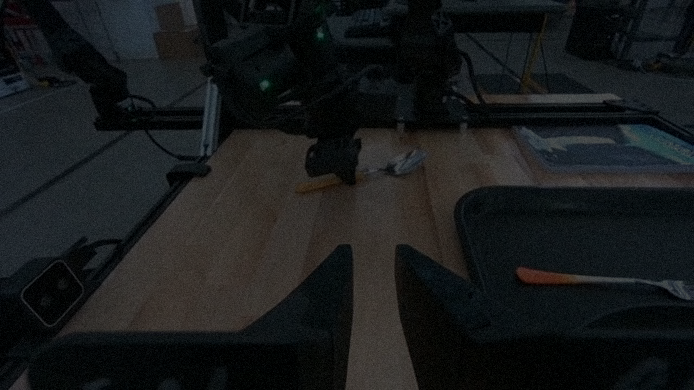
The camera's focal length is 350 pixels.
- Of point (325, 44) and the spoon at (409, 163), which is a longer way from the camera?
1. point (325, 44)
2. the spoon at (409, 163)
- 2. the spoon at (409, 163)
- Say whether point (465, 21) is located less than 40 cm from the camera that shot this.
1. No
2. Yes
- 1. No
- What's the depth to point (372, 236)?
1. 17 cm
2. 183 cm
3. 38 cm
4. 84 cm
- 3. 38 cm
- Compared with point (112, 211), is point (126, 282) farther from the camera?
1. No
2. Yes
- 1. No
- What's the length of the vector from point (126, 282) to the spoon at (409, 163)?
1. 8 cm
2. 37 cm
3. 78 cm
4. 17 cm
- 2. 37 cm
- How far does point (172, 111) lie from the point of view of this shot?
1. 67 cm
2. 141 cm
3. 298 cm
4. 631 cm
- 1. 67 cm
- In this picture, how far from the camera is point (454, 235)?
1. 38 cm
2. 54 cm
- 1. 38 cm
